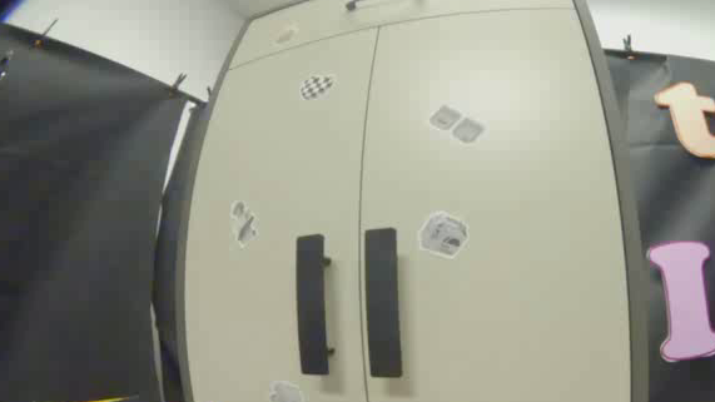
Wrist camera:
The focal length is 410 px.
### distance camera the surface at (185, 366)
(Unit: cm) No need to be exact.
45 cm.

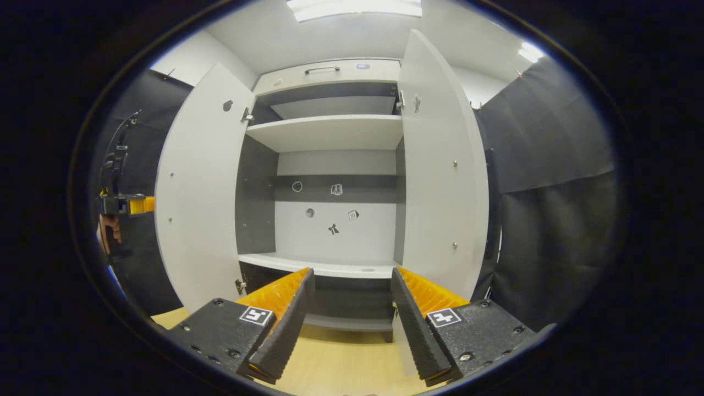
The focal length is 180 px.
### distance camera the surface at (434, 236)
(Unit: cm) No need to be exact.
23 cm.

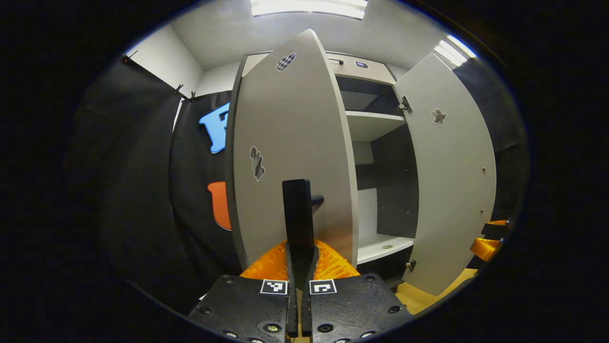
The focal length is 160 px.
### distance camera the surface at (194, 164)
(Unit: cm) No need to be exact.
66 cm.

